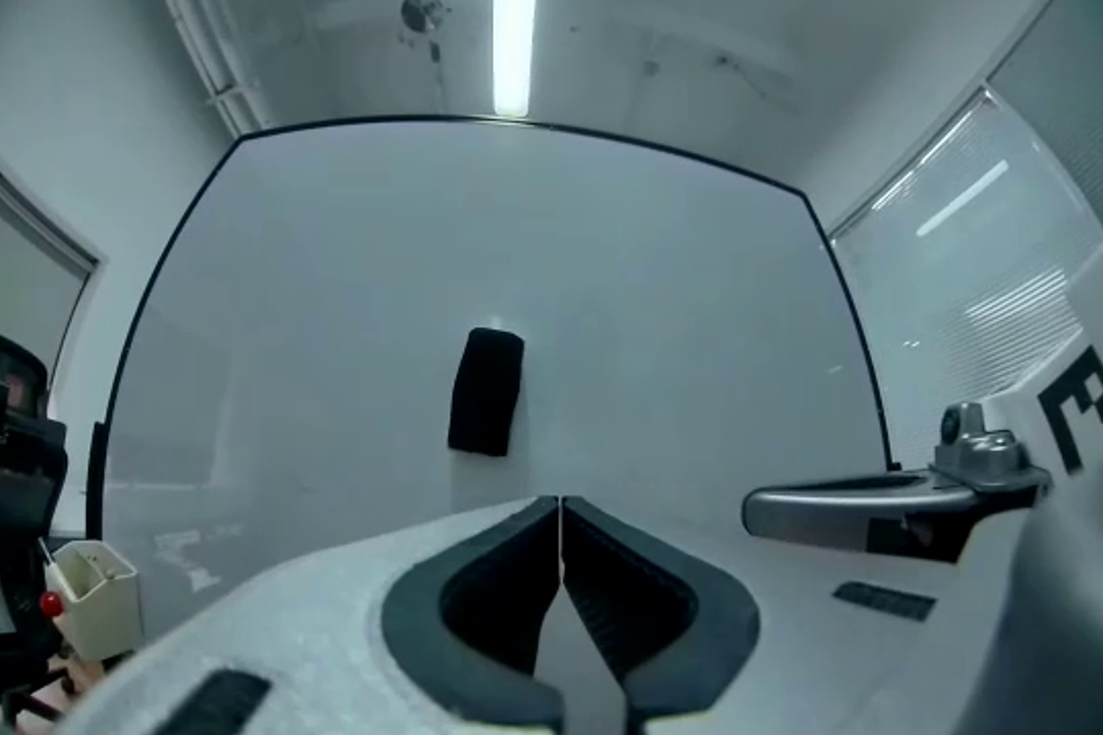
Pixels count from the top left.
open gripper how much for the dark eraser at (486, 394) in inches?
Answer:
I'd say 2.4 inches.
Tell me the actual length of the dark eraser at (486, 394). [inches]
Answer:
About 4.4 inches, I think.
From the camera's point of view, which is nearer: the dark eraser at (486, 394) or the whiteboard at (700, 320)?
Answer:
The dark eraser is the nearer one.
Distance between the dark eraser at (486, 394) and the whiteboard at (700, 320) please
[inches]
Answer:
Approximately 10.5 inches.
